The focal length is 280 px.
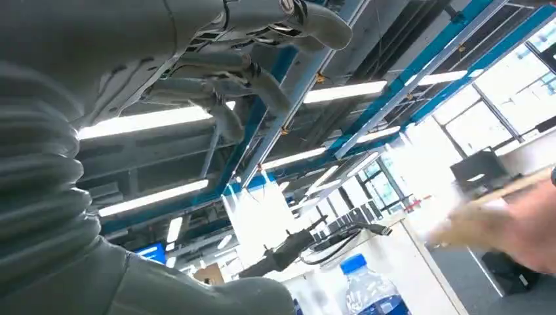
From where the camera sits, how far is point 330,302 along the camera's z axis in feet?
1.288

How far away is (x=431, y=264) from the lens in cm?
46.9

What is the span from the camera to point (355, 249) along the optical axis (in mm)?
429

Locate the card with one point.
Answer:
(495, 205)

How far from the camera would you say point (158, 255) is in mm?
4950

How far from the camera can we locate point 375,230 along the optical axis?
17.04 inches

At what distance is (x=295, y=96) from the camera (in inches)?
125.41

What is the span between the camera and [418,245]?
47.9 centimetres

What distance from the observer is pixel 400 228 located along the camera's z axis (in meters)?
0.480
